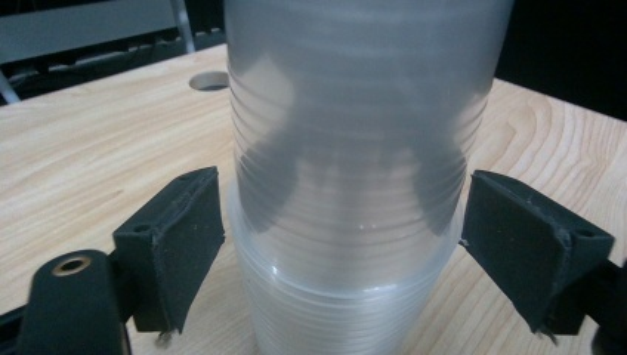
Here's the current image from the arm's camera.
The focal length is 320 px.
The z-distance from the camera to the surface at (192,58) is 0.399 m.
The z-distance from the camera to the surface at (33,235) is 0.195 m.
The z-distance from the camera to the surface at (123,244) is 0.065 m.
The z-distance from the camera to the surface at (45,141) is 0.266 m.
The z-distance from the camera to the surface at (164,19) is 1.507 m.
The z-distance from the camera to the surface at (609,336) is 0.061 m.
